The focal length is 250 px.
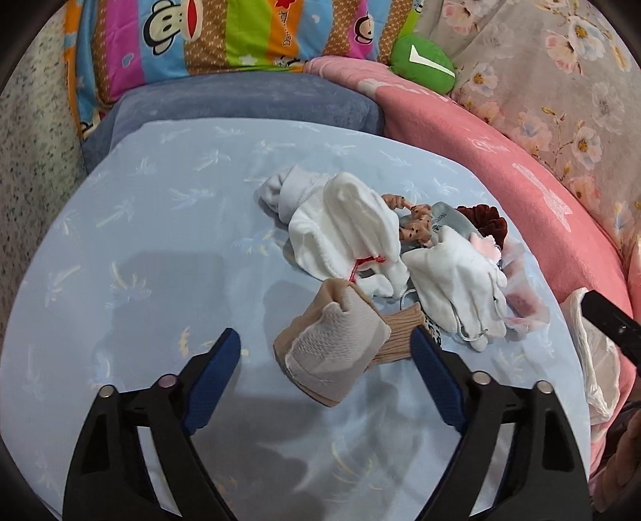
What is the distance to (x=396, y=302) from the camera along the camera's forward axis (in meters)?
0.182

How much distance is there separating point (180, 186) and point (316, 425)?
0.244 meters

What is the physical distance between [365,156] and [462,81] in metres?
1.099

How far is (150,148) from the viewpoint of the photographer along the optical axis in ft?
0.832

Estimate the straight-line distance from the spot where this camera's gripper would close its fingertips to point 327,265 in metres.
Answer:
0.054

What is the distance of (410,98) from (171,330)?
29.28 inches

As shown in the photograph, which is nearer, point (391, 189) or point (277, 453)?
point (277, 453)

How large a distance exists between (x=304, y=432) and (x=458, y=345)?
0.134 m

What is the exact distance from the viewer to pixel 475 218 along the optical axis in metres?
0.243

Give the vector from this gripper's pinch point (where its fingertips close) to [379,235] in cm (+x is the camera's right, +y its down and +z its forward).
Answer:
(3.4, -5.2, 2.4)

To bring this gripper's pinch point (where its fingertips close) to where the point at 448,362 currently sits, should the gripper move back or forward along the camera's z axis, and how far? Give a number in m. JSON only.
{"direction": "back", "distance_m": 0.052}

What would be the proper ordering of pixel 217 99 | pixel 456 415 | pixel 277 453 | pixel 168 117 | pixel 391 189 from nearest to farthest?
1. pixel 456 415
2. pixel 277 453
3. pixel 391 189
4. pixel 168 117
5. pixel 217 99

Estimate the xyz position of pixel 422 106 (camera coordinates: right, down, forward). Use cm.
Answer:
(26.2, -42.1, 53.3)

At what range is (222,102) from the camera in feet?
1.288

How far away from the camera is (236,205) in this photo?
210 mm

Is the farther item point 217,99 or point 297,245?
point 217,99

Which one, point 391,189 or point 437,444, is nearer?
point 437,444

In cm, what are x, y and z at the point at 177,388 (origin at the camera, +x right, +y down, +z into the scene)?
(-5.0, 4.2, 6.4)

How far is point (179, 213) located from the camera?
19.2cm

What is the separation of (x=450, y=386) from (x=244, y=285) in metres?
0.140

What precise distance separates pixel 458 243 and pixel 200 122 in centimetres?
40.2

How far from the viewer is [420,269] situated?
164mm

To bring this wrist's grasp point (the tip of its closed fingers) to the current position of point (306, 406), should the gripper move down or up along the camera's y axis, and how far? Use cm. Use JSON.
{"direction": "down", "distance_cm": 4.8}

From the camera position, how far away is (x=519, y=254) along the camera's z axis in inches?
8.78

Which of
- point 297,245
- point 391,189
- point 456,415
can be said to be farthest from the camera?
point 391,189

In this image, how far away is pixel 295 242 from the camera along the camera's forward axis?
0.550 feet

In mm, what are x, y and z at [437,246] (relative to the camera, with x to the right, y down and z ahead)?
(75, -11, 154)
